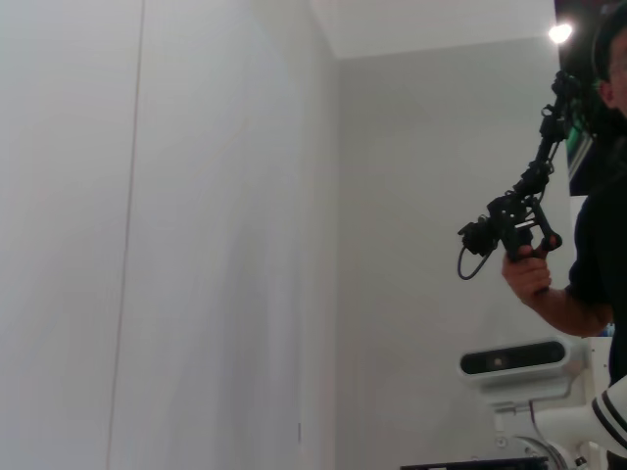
By my estimate, the surface at (169,305) is 816 mm from the camera.
The distance from the camera to the surface at (195,16) is 940 mm.
The depth of the surface at (375,189) is 1854 mm.
The z-distance from the camera to the surface at (213,235) is 960 mm.
The range from the camera to the surface at (269,391) is 1195 mm.
